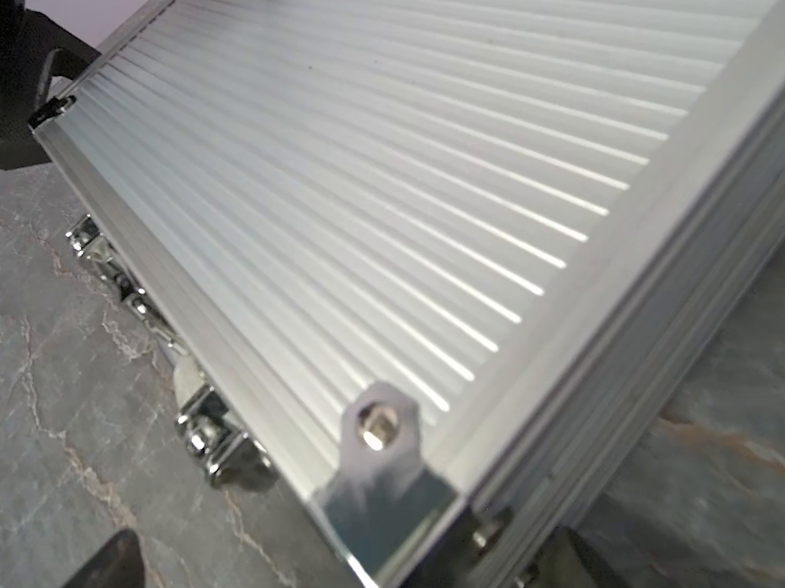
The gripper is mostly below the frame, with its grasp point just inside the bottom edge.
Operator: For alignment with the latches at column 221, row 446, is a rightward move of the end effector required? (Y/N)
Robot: N
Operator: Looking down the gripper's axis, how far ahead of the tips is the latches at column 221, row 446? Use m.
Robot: 0.051 meters
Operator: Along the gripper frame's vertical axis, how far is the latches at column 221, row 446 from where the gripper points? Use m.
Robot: down by 0.022 meters
